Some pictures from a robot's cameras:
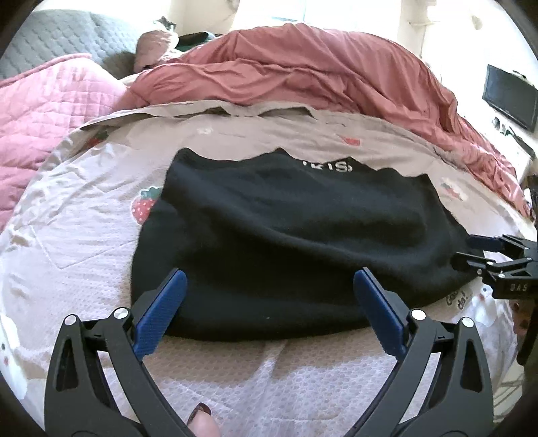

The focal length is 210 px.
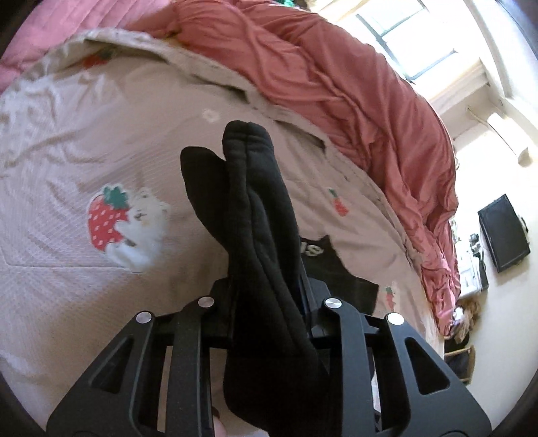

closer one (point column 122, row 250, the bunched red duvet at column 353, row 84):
point column 122, row 250
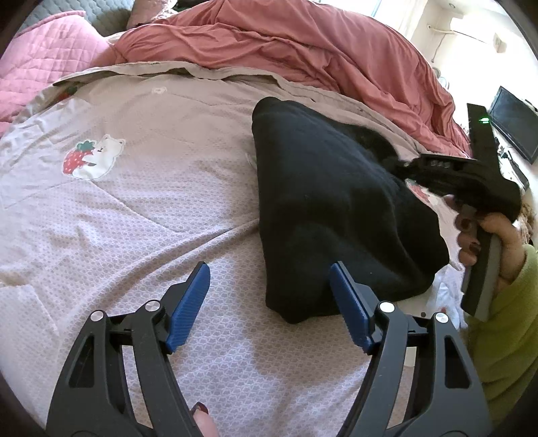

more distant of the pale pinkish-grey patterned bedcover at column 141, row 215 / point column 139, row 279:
the pale pinkish-grey patterned bedcover at column 141, row 215
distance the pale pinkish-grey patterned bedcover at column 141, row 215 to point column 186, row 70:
425mm
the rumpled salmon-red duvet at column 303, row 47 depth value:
442mm
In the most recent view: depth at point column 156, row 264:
128mm
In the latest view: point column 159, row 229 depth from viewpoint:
149mm
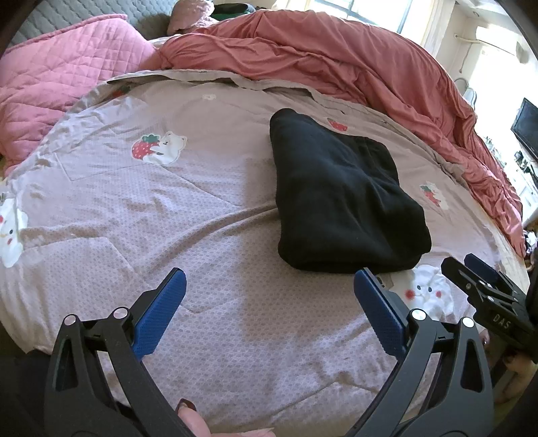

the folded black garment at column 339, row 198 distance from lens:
193mm
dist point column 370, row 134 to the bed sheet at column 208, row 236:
485mm
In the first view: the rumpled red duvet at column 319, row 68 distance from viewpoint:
498mm
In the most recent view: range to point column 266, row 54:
490mm
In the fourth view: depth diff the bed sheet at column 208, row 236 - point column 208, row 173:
-66mm
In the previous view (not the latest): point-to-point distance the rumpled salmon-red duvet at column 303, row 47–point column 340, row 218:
566mm
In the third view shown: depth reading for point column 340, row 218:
144mm
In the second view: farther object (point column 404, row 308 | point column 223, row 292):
point column 404, row 308
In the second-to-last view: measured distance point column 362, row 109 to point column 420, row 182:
398mm
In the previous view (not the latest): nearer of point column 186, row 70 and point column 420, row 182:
point column 420, row 182
